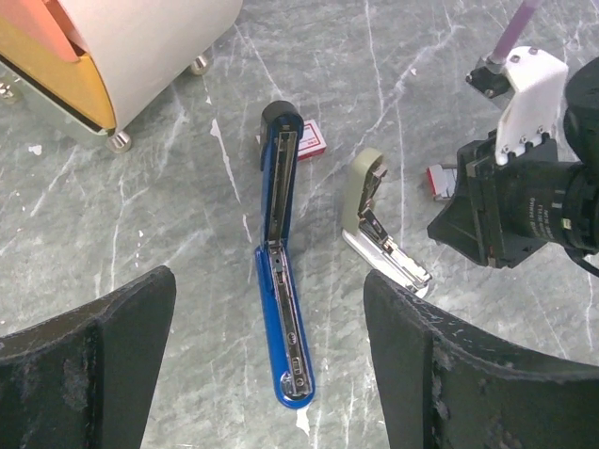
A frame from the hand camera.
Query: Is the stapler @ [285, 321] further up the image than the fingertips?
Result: no
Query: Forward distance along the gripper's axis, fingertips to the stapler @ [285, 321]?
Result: 8.6 centimetres
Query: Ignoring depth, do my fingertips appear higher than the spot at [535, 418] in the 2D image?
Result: yes
